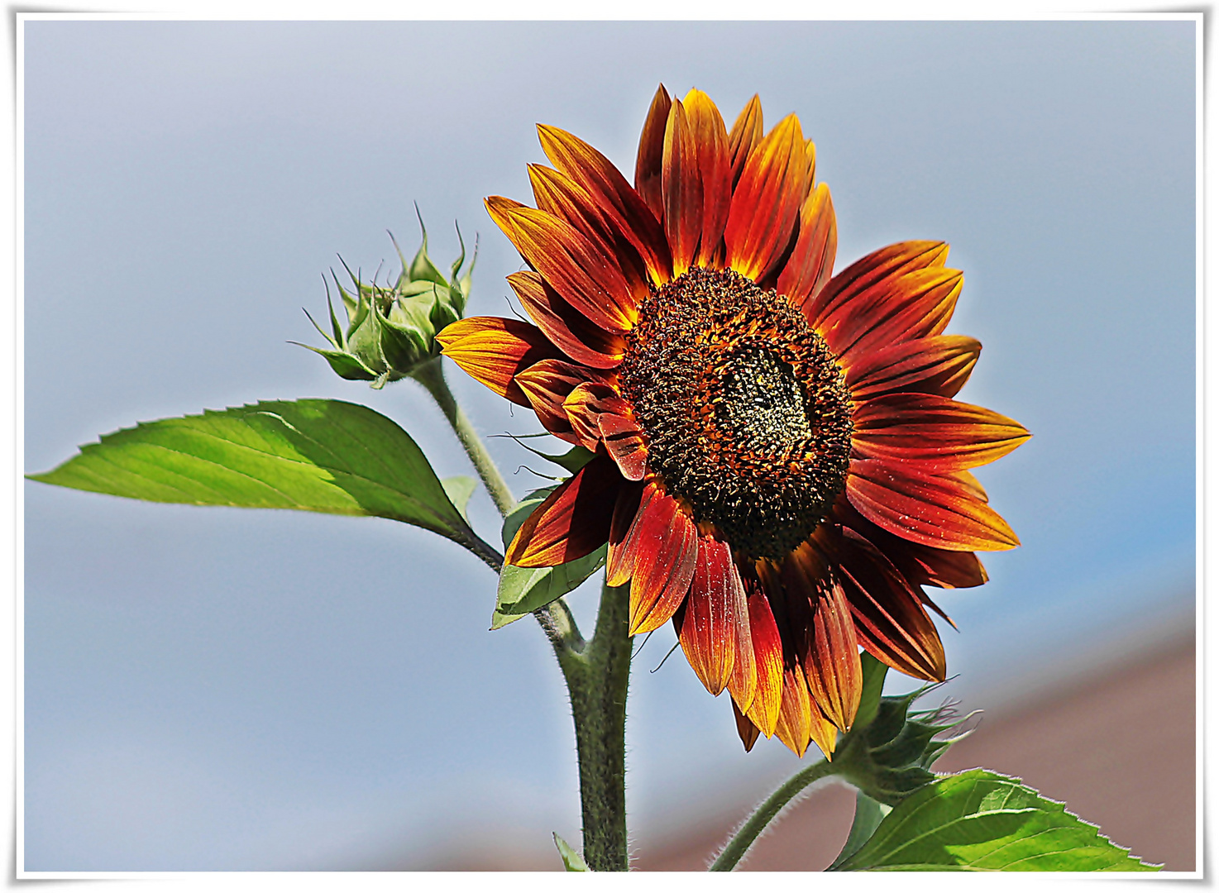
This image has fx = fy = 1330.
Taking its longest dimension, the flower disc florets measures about 6 cm.
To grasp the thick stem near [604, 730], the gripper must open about 1 cm.
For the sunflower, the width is 14 cm.
